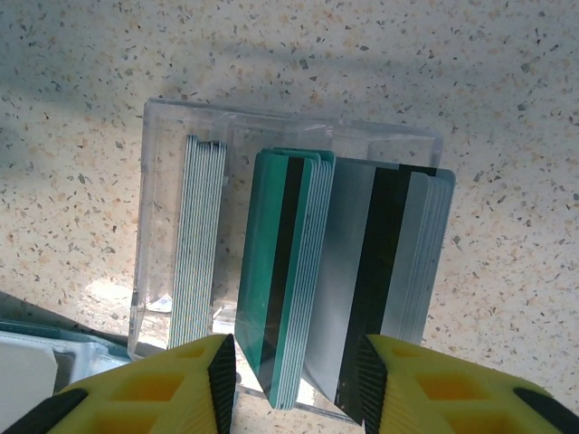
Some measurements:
- How far does the camera sit from the credit cards @ (285, 272)?
- 12 cm.
- Estimate the distance between the camera and the spot at (492, 287).
- 18 cm.
- Which one is more in the foreground, the spot at (140, 89) or the spot at (403, 357)?
- The spot at (403, 357).
- If I'm looking through this camera, how far away is the spot at (186, 121)?
- 17 cm.
- Okay, the spot at (263, 372) versus the spot at (128, 384): which one's closer to the camera?
- The spot at (128, 384).
